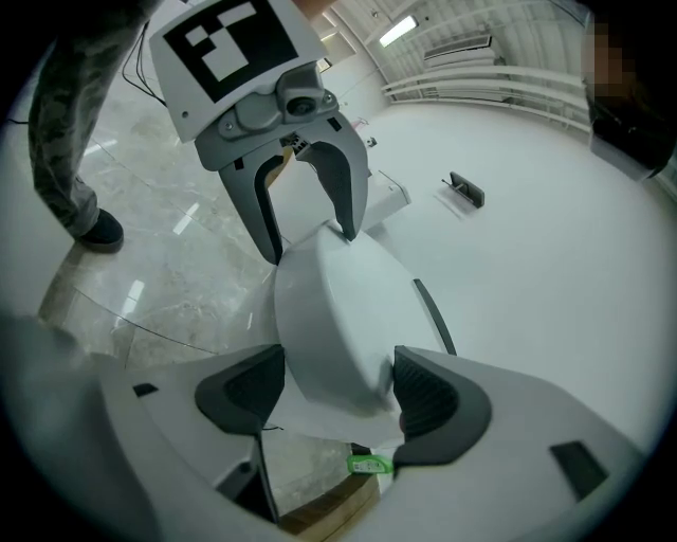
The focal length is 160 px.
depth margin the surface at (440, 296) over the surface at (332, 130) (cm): 52.6
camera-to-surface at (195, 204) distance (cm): 48.0
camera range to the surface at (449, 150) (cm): 102.2
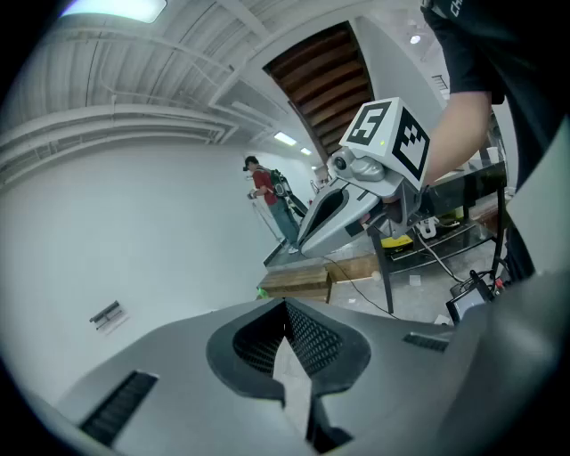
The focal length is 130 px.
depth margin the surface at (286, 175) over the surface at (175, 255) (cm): 275.4
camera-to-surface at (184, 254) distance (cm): 120.0
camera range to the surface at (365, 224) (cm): 13.8
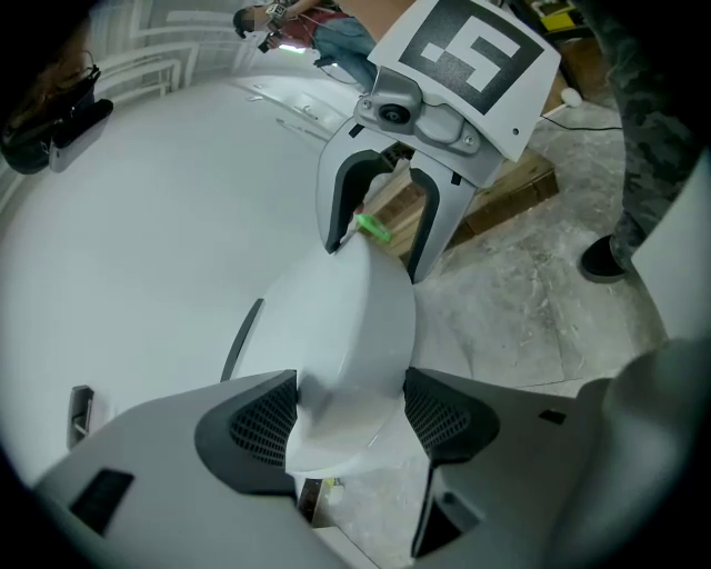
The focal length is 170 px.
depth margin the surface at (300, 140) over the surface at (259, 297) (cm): 52.0
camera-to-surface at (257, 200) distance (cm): 79.2
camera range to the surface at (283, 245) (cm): 81.0
